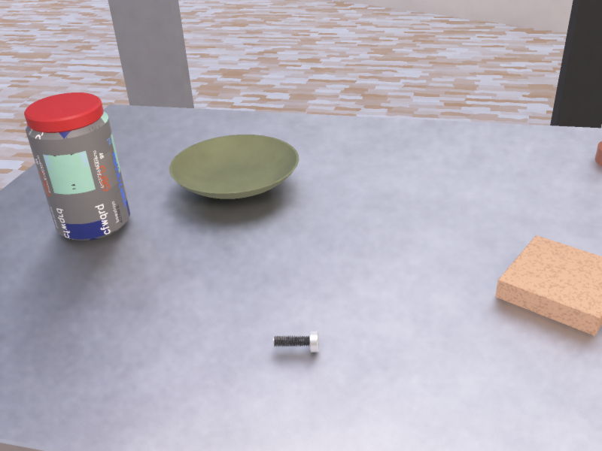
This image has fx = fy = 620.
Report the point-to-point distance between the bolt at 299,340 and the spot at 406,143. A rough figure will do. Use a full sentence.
distance from the bolt at 299,340 to the spot at 406,143 is roughly 429 millimeters

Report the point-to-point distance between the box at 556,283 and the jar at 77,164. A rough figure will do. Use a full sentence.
distance from the box at 556,283 to the jar at 77,164 is roughly 481 millimeters

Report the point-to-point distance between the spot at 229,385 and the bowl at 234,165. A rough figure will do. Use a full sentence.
distance from the spot at 229,385 to the bowl at 234,165 is roughly 385 millimeters

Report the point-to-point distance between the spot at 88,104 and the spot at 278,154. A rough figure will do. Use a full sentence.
distance from the spot at 88,104 to the spot at 278,154 is roughly 261 millimeters

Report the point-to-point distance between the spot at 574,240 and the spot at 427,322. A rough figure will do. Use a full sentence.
distance from the spot at 574,240 to the spot at 427,322 is roughly 212 millimeters

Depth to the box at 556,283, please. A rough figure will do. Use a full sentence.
The box at 556,283 sits 560 millimeters from the camera.

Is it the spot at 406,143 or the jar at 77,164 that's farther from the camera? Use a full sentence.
Of the spot at 406,143 and the jar at 77,164, the more remote from the camera is the spot at 406,143.

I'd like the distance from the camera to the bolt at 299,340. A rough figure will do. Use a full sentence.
In camera coordinates, the bolt at 299,340 has a depth of 528 millimeters.

